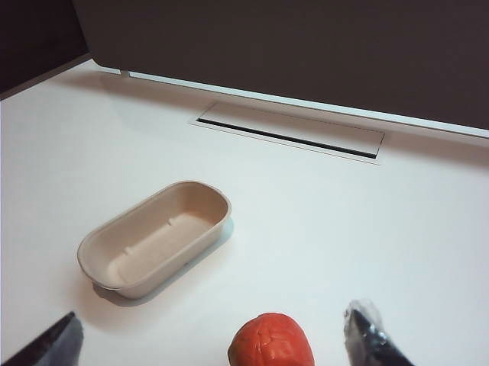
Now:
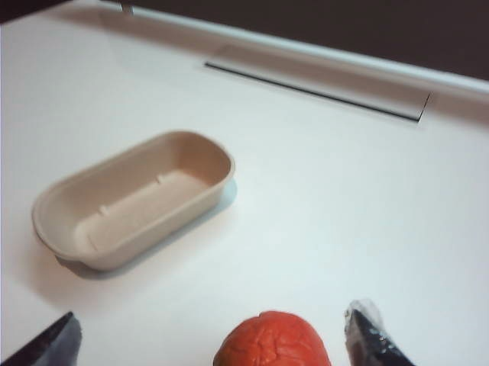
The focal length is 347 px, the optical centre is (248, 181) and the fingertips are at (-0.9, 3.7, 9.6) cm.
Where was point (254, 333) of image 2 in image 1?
[255, 327]
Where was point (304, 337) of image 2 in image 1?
[289, 327]
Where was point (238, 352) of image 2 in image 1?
[245, 341]
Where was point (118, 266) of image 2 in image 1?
[145, 294]
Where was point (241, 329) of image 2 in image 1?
[245, 326]
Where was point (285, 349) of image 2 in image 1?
[277, 334]
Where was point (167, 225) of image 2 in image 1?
[183, 258]
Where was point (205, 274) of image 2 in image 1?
[215, 295]
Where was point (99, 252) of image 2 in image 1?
[130, 283]
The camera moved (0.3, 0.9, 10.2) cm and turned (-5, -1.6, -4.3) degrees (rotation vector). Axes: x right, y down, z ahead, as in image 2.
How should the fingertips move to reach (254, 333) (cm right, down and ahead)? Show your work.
Match in image 1: (255, 327)
Lens distortion: small
Corrected for the turn = (255, 327) rotated by (5, 1.6, 4.3) degrees = (255, 293)
Shift in y = 293 - 333 = -40 px
Pixels from centre = 293 - 181 = 112 px
Depth = (focal length * move down - pixels from centre * move ahead) / shift = (347 * 0.9 - 112 * 10.2) / (-40) = (312.3 - 1142.4) / (-40) = -830.1 / (-40) = 20.8 cm
Right of the camera = (x - centre x) * depth / focal length = (254 - 248) * 20.8 / 347 = 0.4 cm
Down from the camera = (y - centre y) * depth / focal length = (333 - 181) * 20.8 / 347 = 9.1 cm
Offset = (right, down, depth) - fingertips = (0.4, 9.1, 20.8) - (-0.9, 3.7, 9.6) = (1.3, 5.4, 11.2) cm
Between the fingers? no
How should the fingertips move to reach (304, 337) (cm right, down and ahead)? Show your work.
Match in image 1: (289, 327)
Lens distortion: small
Corrected for the turn = (289, 327) rotated by (5, 1.6, 4.3) degrees = (288, 296)
Shift in y = 296 - 337 = -41 px
Pixels from centre = 296 - 181 = 115 px
Depth = (focal length * move down - pixels from centre * move ahead) / shift = (347 * 0.9 - 115 * 10.2) / (-41) = (312.3 - 1173) / (-41) = -860.7 / (-41) = 21.0 cm
Right of the camera = (x - centre x) * depth / focal length = (304 - 248) * 21.0 / 347 = 3.4 cm
Down from the camera = (y - centre y) * depth / focal length = (337 - 181) * 21.0 / 347 = 9.4 cm
Offset = (right, down, depth) - fingertips = (3.4, 9.4, 21.0) - (-0.9, 3.7, 9.6) = (4.3, 5.7, 11.4) cm
Between the fingers? no
